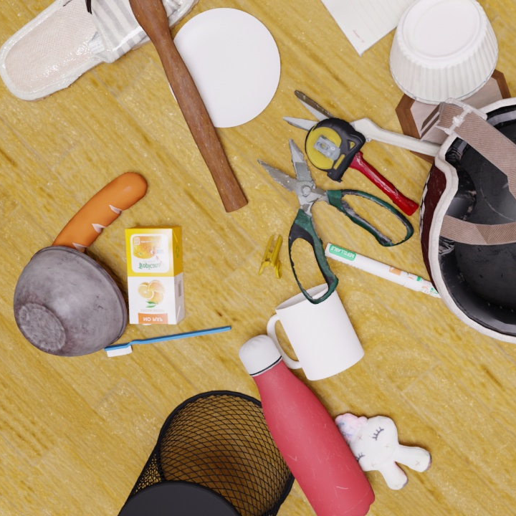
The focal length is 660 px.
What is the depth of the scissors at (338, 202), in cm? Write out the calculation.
Opposite edges: (258, 162), (412, 233)
Real span parallel to the image plane ≈ 19.5 cm
Apparent span = √((412 - 258)² + (233 - 162)²) = 170 px
Depth = focal length × real span / apparent span = 660 × 19.5 / 170 = 75.7 cm
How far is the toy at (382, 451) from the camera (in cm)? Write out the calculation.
Opposite edges: (335, 417), (407, 481)
Real span parallel to the image plane ≈ 11.6 cm
Apparent span = √((407 - 335)² + (481 - 417)²) = 96 px
Depth = focal length × real span / apparent span = 660 × 11.6 / 96 = 79.8 cm
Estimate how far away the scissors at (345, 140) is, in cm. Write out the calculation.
Opposite edges: (285, 117), (413, 213)
Real span parallel to the image plane ≈ 18.4 cm
Apparent span = √((413 - 285)² + (213 - 117)²) = 160 px
Depth = focal length × real span / apparent span = 660 × 18.4 / 160 = 75.9 cm
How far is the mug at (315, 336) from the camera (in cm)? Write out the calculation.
Opposite edges: (295, 295), (332, 376)
Real span parallel to the image plane ≈ 10.5 cm
Apparent span = √((332 - 295)² + (376 - 295)²) = 89 px
Depth = focal length × real span / apparent span = 660 × 10.5 / 89 = 77.9 cm
